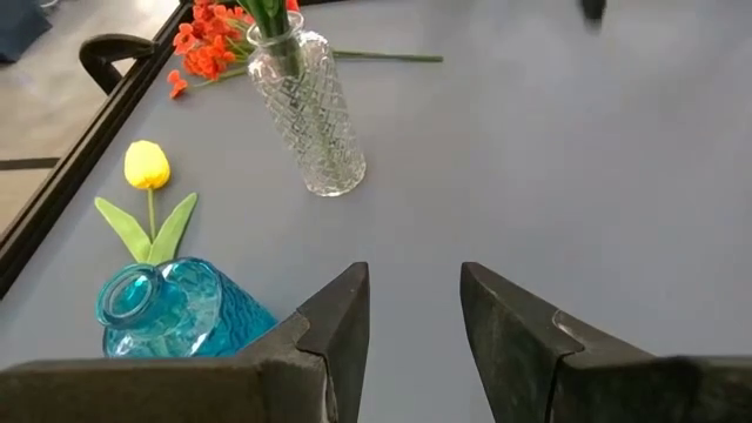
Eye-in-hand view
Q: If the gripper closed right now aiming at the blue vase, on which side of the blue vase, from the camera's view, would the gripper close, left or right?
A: Right
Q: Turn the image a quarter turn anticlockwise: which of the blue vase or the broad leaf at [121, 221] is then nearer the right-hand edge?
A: The blue vase
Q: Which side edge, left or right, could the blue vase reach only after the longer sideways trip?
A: Right
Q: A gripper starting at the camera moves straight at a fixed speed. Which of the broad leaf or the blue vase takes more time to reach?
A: The broad leaf
